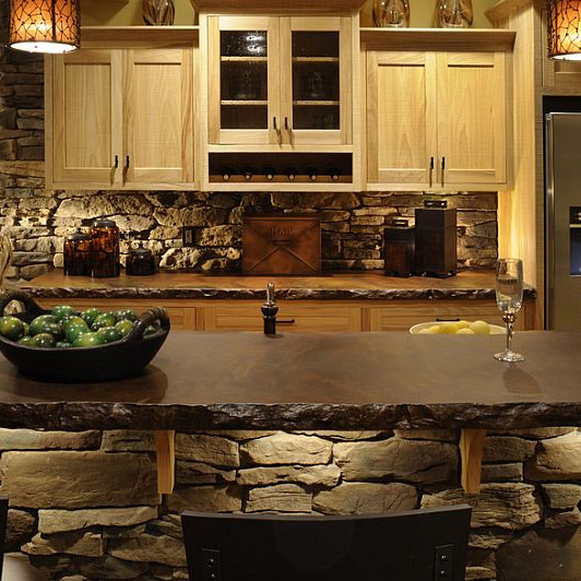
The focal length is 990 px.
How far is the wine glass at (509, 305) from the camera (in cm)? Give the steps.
Edge pixels: (509, 258), (509, 363)
True size ≈ 24.8 cm
Size in the image = 363 - 258 = 105 px
Depth = focal length · true size / size in the image = 990 · 24.8 / 105 = 233.8 cm
